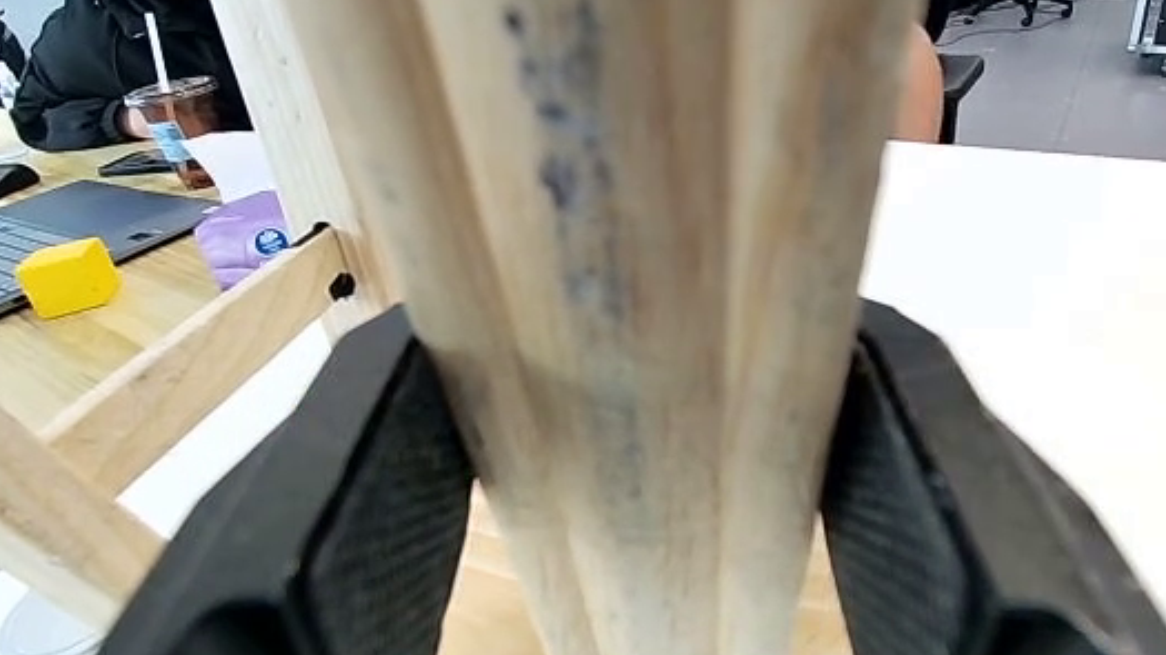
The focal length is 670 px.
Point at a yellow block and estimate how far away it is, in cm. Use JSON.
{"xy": [67, 278], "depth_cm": 47.6}
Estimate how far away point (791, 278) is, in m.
0.061
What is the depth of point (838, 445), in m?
0.074
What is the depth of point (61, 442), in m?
0.162
